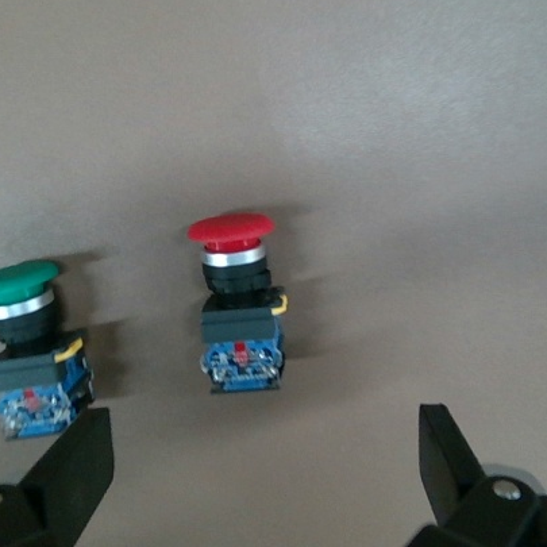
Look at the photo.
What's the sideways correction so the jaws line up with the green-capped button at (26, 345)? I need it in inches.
About 4.6 in left.

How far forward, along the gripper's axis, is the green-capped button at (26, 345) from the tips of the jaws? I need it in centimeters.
I'd say 7.9 cm.

